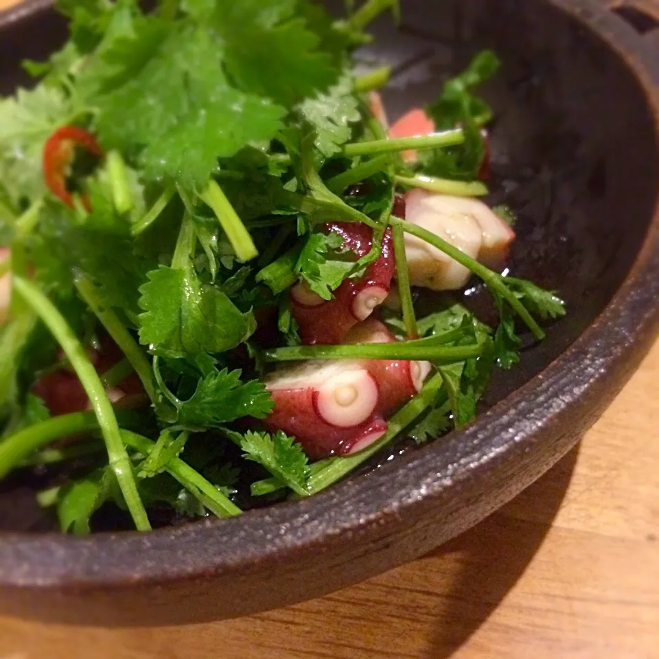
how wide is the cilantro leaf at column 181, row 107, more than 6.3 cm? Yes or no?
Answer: no
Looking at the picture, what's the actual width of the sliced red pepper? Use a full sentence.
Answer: The sliced red pepper measures 1.1 cm across.
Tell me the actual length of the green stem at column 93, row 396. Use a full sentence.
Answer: Measured end to end, the green stem at column 93, row 396 is approximately 4.4 cm.
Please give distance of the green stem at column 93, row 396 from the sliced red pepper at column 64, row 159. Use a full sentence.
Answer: The segment joining the green stem at column 93, row 396 and the sliced red pepper at column 64, row 159 has a length of 6.3 cm.
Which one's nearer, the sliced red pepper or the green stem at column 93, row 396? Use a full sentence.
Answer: Between the sliced red pepper and the green stem at column 93, row 396, the one more in the foreground is the green stem.
